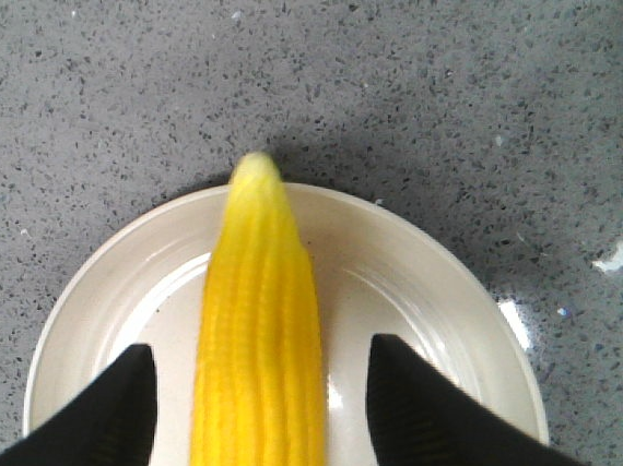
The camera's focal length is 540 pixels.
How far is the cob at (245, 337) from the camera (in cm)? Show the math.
Real size ≈ 4.0 cm
Edges: (200, 337), (319, 339)
Size in the image = √((319 − 200)² + (339 − 337)²) = 119 px
Distance = focal length × real size / size in the image = 540 × 4.0 / 119 = 18.2 cm
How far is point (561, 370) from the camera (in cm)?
20.6
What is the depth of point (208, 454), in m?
0.171
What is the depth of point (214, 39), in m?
0.232
